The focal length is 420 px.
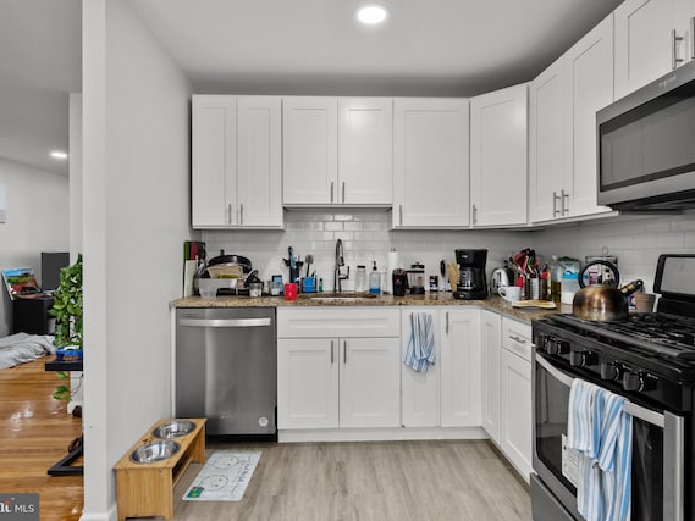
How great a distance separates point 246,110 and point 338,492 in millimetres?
2519

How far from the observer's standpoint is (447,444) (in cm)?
273

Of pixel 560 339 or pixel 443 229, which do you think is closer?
pixel 560 339

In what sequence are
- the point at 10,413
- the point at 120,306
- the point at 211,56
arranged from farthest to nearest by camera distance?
1. the point at 10,413
2. the point at 211,56
3. the point at 120,306

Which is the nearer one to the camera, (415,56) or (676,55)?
(676,55)

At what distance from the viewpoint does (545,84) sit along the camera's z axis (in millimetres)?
2523

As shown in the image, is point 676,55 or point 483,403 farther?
point 483,403

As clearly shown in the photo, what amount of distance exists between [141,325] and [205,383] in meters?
0.65

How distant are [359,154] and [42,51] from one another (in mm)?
2159

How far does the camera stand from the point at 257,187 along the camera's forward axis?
3.02 m

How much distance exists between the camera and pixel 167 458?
2.09 m

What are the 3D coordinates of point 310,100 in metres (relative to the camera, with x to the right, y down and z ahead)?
(-0.26, -1.15, 3.01)

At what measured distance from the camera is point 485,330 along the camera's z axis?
2.68 m

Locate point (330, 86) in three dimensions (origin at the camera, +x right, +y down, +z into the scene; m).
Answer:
(-0.13, -1.34, 3.20)

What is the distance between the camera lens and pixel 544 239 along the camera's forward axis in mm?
3204

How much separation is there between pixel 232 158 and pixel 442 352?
6.51 feet

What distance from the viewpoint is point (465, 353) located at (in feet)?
9.01

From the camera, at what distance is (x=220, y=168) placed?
3000mm

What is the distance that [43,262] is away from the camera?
5954mm

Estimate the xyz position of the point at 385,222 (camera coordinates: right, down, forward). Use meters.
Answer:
(0.30, -0.30, 3.36)

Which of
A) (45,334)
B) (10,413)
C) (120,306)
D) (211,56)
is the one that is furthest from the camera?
(45,334)

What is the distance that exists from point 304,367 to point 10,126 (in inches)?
158

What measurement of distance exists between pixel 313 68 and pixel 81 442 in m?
2.86
